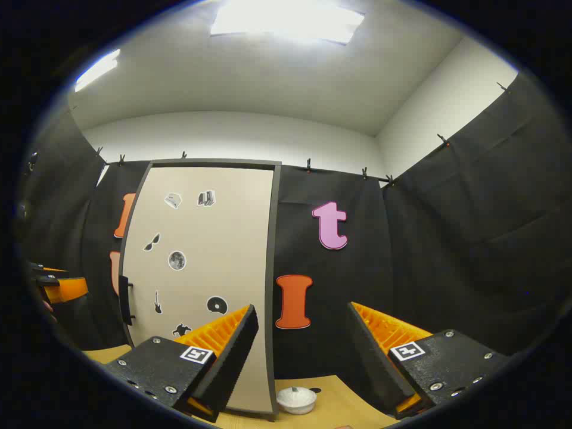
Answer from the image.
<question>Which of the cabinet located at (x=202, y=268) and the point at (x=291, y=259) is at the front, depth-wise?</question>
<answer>cabinet located at (x=202, y=268)</answer>
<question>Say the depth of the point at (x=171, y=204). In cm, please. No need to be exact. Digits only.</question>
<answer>42</answer>
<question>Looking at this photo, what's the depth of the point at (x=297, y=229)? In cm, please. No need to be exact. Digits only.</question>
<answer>91</answer>
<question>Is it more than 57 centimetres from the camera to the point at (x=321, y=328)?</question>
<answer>Yes</answer>
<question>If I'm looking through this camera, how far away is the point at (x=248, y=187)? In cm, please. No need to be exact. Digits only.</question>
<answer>46</answer>
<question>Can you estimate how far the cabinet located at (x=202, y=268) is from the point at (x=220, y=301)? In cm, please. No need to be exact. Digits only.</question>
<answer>9</answer>
